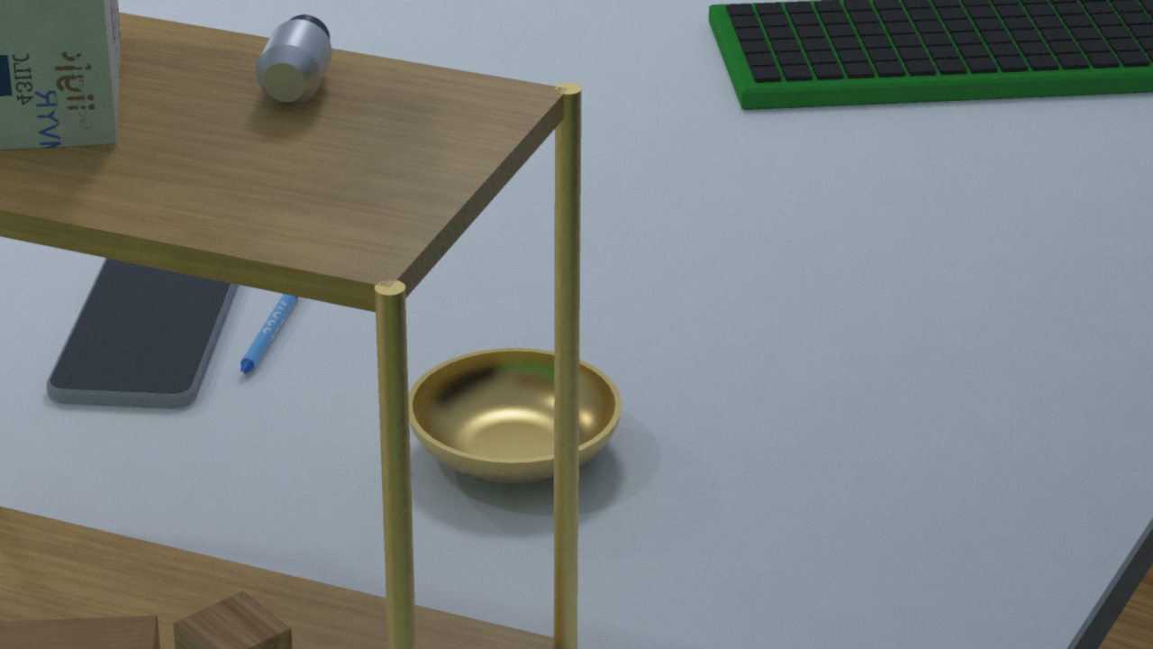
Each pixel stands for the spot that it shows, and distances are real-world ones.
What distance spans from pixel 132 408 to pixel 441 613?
0.792ft

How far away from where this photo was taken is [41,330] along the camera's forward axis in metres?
1.37

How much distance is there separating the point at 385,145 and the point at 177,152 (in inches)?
2.93

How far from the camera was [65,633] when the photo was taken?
110.2cm

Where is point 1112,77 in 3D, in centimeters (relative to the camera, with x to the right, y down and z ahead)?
(32.6, -15.0, 161.7)

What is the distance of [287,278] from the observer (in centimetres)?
88.3

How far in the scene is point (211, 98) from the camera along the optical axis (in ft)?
3.25

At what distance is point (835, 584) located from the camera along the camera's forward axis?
1.19 metres

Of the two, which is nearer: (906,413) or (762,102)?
(906,413)

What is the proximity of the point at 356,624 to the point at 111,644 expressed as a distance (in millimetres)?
107

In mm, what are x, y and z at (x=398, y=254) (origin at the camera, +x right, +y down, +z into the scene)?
(-59, -23, 889)

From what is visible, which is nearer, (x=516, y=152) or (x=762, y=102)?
(x=516, y=152)

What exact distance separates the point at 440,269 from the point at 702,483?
24.4 centimetres

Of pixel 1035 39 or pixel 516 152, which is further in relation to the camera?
pixel 1035 39

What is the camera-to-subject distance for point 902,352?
1359mm

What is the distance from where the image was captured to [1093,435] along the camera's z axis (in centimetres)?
129.3

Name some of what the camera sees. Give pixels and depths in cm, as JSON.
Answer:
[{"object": "phone", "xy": [141, 338], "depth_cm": 135.0}, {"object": "plug", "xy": [295, 59], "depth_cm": 97.3}]

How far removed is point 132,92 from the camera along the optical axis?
99.6cm
